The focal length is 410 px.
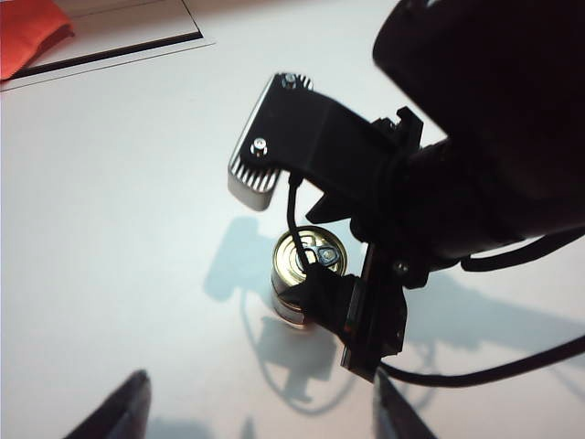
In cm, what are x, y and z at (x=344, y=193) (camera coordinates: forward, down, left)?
(19.0, -1.2, -2.0)

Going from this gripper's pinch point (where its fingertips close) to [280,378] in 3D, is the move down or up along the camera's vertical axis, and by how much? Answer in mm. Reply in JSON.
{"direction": "down", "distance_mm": 85}

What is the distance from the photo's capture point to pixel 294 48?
533 millimetres

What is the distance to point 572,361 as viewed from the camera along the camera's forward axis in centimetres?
35.0

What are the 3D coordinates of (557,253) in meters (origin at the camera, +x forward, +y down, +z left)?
(0.404, 0.032, -0.249)

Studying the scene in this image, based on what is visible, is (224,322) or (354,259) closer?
(224,322)

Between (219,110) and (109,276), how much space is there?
0.217 meters

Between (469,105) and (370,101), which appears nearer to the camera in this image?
(469,105)

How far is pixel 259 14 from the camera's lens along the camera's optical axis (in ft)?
1.849

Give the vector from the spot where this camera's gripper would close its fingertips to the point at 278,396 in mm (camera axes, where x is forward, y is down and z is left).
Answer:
(223, 96, 8)

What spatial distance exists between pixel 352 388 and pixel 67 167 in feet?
1.105

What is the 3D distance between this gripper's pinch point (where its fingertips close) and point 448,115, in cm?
10.2

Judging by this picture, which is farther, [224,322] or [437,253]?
[224,322]

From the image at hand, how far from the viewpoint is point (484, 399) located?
1.078 feet

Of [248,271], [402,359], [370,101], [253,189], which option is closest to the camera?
[253,189]

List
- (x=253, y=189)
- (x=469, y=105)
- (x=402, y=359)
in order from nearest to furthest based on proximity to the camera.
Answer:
(x=469, y=105) → (x=253, y=189) → (x=402, y=359)

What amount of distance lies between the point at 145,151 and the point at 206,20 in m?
0.228

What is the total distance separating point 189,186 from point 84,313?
0.147 metres

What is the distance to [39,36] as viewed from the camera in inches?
18.77

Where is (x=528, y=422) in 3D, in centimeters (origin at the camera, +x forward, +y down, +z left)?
(32.2, 15.7, -17.7)

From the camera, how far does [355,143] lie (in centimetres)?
19.4

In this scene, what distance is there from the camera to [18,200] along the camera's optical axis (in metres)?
0.387

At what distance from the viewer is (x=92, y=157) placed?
1.374 feet

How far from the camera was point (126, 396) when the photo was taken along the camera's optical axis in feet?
0.279

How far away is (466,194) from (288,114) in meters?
0.083

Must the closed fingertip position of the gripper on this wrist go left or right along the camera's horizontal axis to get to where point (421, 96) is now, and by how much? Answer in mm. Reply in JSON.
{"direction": "right", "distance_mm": 49}

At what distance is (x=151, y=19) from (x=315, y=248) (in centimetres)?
41.9
